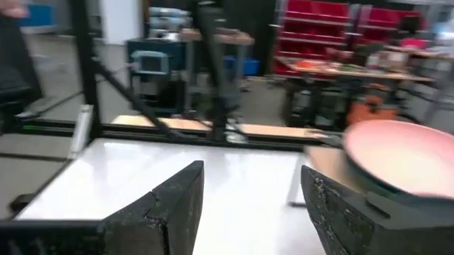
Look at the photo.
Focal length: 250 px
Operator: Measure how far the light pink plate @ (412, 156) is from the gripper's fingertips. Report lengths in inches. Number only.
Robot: 15.6
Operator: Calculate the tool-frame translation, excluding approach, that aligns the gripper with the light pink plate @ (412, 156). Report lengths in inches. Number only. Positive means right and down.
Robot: 11.1, 4.8
